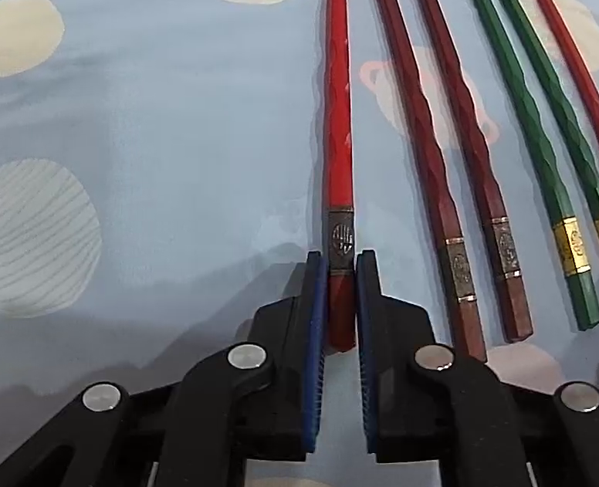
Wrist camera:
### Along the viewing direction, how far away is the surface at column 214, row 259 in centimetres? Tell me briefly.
12.9 cm from the camera.

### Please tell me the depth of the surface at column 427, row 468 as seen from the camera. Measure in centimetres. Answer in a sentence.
The surface at column 427, row 468 sits about 12.6 cm away.

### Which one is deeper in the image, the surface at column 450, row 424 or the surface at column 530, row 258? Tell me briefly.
Probably the surface at column 530, row 258.

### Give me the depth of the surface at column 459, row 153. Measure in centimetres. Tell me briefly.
15.2 cm or so.

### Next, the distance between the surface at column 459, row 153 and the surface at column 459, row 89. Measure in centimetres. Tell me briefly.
Best guess: 2.5 cm.

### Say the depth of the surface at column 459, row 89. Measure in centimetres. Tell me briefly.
15.6 cm, roughly.

